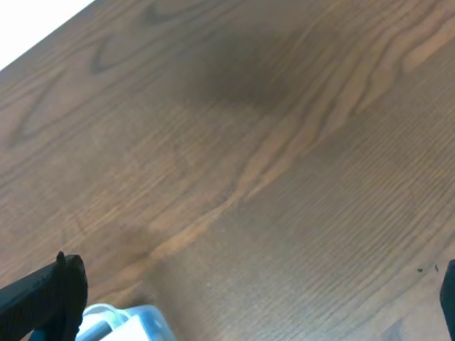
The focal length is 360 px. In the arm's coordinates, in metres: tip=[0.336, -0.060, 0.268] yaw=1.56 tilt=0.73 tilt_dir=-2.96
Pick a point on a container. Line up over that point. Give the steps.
Container: at (117, 329)
Where the gripper would land: (310, 268)
Offset right in the image ≈ -0.182 m
Offset up in the image ≈ -0.058 m
Image right, in the arm's axes = (cos(yaw), sin(yaw)) = (cos(1.56), sin(1.56)) = (0.011, 1.000)
Image up, in the arm's axes = (-sin(yaw), cos(yaw)) = (-1.000, 0.011)
Move = offset right · image right + offset up · image up = -0.182 · (0.011, 1.000) + (-0.058) · (-1.000, 0.011) = (0.056, -0.183) m
New position = tip + move = (0.336, -0.060) + (0.056, -0.183) = (0.392, -0.243) m
Distance to move = √(0.056² + (-0.183)²) = 0.191 m
Lined up to begin with (within 0.02 m)? 0.191 ≥ 0.02, so no
